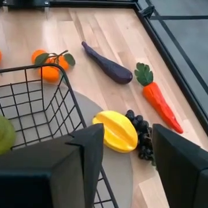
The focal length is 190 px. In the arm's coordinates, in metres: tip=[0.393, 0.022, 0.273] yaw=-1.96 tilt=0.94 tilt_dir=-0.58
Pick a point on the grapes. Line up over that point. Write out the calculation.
Grapes: pixel (140, 136)
Going straight down, the gripper lands at: (72, 191)
Error right in the image ~ 0.131 m
Error up in the image ~ 0.109 m
Image right, in the arm's axes = (cos(yaw), sin(yaw)) = (cos(-1.96), sin(-1.96)) = (-0.379, -0.925)
Image up, in the arm's axes = (-sin(yaw), cos(yaw)) = (0.925, -0.379)
Move = error right * image right + error up * image up = 0.131 * (-0.379, -0.925) + 0.109 * (0.925, -0.379) = (0.051, -0.162) m
Goal = tip + move = (0.393, 0.022) + (0.051, -0.162) = (0.444, -0.140) m
Distance to move = sqrt(0.051**2 + (-0.162)**2) = 0.170 m
Lined up before the move (within 0.02 m)? 0.170 >= 0.02, so no
